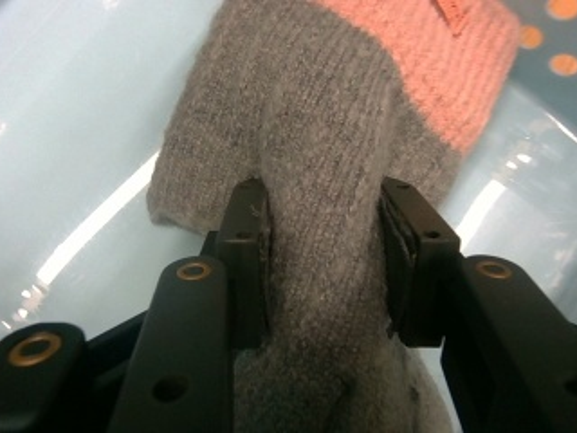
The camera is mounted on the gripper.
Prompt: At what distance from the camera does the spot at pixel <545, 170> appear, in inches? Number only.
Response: 5.7

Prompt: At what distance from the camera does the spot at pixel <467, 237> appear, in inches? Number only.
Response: 5.6

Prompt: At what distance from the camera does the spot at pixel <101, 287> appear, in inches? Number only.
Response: 5.5

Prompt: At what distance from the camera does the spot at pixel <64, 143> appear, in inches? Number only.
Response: 5.7

